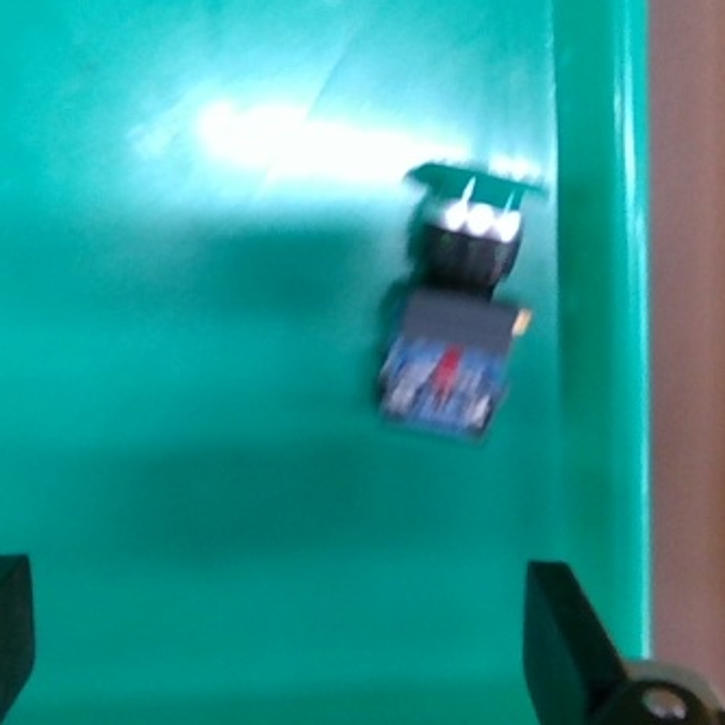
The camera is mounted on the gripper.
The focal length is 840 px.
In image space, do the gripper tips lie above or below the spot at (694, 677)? Above.
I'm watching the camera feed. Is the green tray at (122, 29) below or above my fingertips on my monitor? Above.
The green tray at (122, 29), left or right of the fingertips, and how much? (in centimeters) 5.6 cm to the left.
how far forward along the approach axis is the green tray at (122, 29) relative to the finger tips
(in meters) 0.110 m.
